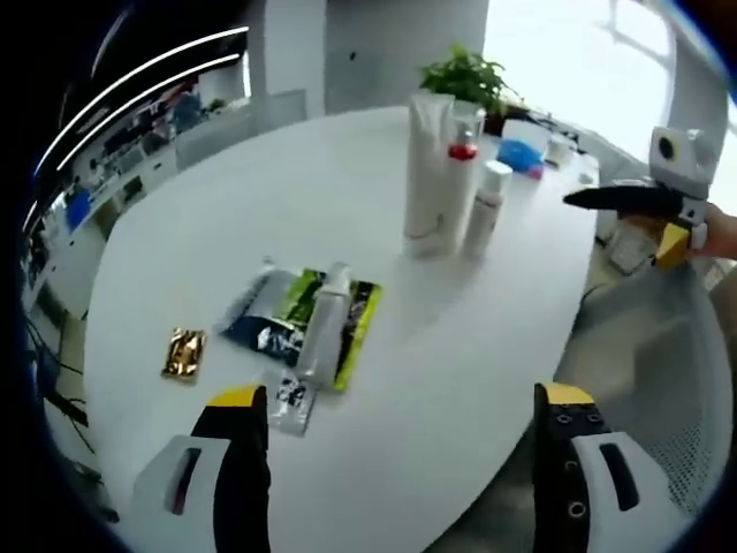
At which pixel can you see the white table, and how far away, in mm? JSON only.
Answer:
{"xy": [229, 219], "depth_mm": 350}

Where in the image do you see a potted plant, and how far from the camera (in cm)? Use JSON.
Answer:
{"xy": [462, 78], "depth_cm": 62.7}

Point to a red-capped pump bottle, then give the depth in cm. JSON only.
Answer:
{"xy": [461, 145], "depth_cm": 22.1}

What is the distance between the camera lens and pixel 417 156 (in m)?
0.195

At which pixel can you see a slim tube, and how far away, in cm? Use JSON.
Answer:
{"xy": [321, 336], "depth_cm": 18.6}

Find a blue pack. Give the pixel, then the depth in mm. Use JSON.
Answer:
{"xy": [522, 156], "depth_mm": 493}

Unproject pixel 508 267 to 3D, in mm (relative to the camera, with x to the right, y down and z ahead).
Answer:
(150, -20, 291)

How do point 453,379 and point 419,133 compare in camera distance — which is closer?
point 419,133

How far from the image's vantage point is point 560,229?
14.27 inches

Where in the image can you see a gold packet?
(183, 351)

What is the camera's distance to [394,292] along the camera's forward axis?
0.260 metres

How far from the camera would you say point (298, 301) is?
244 mm

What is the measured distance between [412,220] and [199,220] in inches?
16.32

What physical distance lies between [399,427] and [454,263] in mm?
198

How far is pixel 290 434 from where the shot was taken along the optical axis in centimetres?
15.9

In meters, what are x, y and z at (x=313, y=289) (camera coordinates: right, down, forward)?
(-0.085, 0.006, 0.254)

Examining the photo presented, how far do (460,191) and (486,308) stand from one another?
13.2 cm

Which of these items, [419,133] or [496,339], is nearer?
[419,133]

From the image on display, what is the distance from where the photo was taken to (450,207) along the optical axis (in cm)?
26.9

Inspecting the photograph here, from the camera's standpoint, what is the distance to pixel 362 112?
97.0 centimetres

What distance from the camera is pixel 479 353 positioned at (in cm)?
21.5

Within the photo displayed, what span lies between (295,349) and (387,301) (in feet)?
0.344

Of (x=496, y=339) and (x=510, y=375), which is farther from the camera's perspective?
(x=496, y=339)
